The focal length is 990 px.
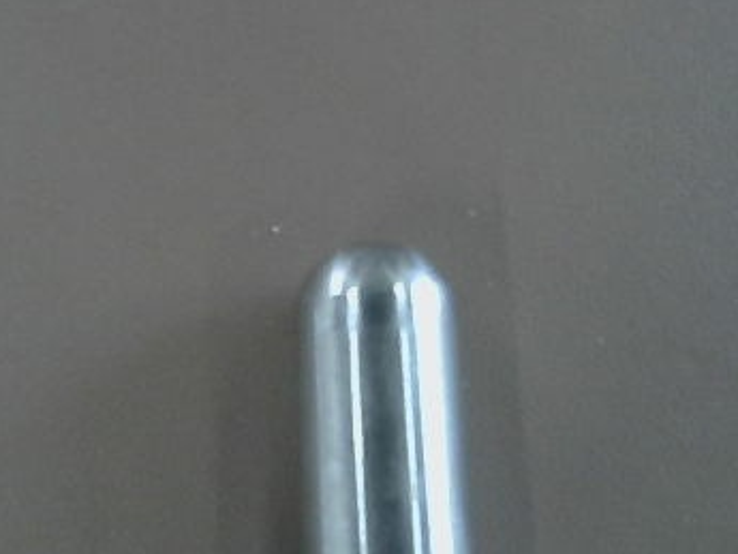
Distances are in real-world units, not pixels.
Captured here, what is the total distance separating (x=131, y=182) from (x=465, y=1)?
0.205 ft

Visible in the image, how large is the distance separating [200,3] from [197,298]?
4.9cm

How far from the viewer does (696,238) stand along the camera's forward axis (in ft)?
0.532

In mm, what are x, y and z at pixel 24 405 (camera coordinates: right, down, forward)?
(-54, 20, 156)

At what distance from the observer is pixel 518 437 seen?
0.522ft

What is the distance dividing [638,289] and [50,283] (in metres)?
0.094

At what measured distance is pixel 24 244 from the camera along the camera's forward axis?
0.158m

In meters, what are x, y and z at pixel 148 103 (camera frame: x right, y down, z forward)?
(-0.036, -0.028, 0.160)

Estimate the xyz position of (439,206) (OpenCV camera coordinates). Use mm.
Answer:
(11, -11, 161)

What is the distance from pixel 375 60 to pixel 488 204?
0.030 m

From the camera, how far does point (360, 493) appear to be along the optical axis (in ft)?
0.473

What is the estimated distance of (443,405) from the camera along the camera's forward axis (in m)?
0.150

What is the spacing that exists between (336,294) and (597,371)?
4.4 centimetres

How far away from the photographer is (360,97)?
161 millimetres

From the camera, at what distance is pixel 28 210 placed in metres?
0.158

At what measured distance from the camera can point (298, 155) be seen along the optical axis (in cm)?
16.0

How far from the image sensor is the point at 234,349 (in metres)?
0.158
